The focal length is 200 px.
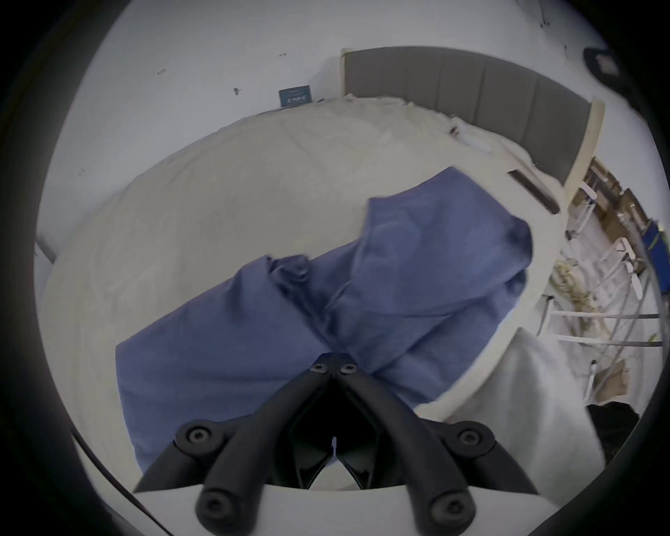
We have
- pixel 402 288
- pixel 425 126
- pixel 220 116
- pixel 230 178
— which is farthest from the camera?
pixel 220 116

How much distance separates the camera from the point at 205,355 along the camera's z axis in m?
0.116

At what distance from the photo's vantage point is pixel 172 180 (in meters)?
0.328

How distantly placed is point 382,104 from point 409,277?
0.734m

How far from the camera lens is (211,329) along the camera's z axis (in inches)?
4.87

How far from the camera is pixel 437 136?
367 mm

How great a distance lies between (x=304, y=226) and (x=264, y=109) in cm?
103.7

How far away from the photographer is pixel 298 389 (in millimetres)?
70

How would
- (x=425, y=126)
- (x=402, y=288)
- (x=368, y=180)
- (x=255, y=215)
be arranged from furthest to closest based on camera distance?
1. (x=425, y=126)
2. (x=368, y=180)
3. (x=255, y=215)
4. (x=402, y=288)

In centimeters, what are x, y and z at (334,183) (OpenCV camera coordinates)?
(-0.2, -11.6, 25.5)

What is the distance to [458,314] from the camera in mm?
134

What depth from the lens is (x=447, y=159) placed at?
0.996 ft

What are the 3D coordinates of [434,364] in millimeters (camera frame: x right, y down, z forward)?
(69, 67, 117)

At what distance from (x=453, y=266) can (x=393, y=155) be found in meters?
0.256

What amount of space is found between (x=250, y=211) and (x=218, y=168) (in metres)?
0.203

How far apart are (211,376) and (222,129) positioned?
3.043ft

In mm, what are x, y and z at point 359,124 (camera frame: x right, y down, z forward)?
(57, -352, 399)

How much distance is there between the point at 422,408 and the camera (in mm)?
121

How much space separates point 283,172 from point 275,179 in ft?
0.067

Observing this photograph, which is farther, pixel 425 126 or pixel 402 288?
pixel 425 126

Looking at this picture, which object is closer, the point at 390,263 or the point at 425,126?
the point at 390,263

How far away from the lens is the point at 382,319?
0.129 metres

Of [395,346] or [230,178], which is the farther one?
[230,178]
